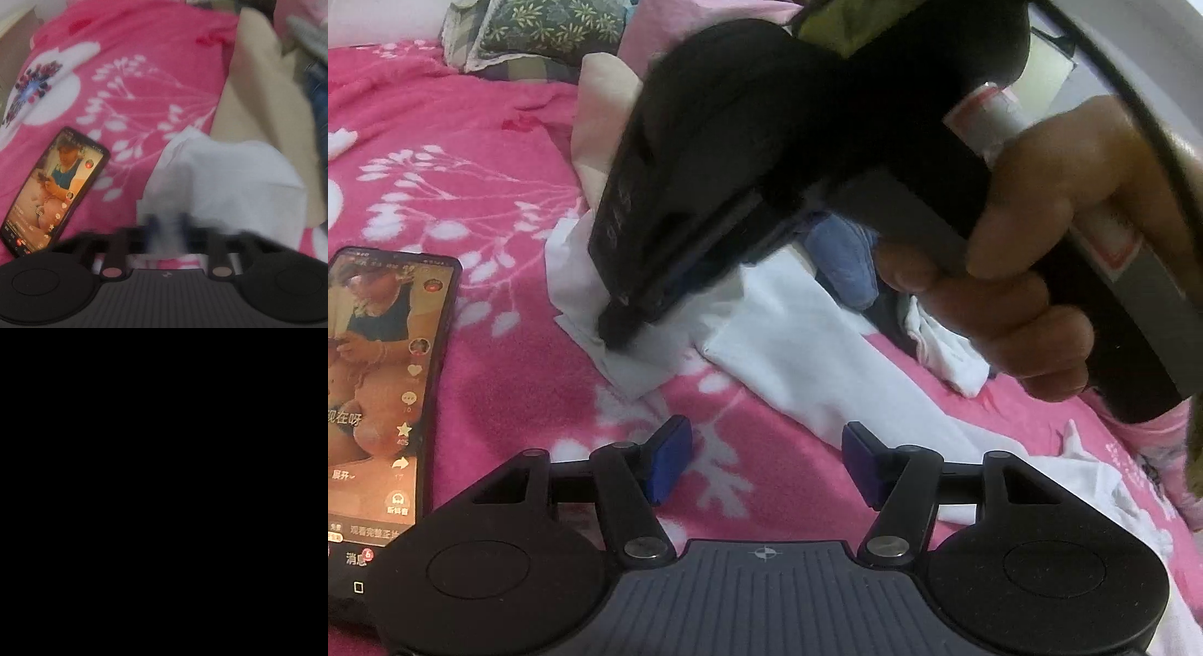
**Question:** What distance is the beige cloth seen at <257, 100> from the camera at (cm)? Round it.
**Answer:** Approximately 16 centimeters

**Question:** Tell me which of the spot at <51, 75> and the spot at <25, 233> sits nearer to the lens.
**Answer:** The spot at <25, 233>

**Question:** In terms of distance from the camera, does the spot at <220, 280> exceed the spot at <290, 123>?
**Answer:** Nope

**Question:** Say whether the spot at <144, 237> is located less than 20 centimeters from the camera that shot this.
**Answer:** Yep

